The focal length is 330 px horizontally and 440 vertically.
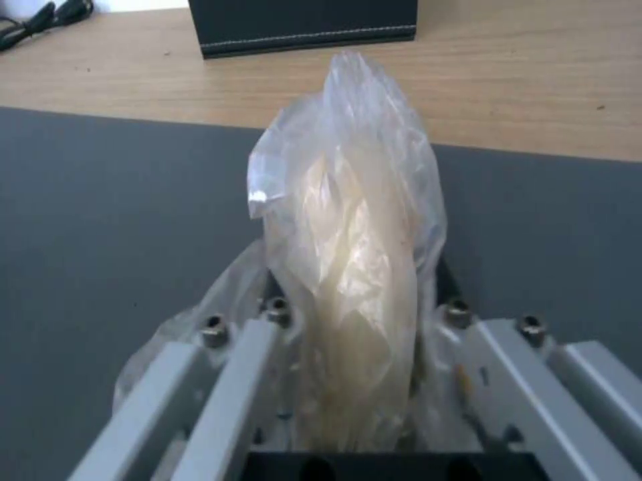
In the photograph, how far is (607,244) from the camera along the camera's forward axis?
14.7 centimetres

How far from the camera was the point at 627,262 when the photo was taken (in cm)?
14.0

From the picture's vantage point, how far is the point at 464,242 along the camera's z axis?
0.491 ft

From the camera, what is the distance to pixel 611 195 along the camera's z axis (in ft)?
0.529

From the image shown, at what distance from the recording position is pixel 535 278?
13.9cm
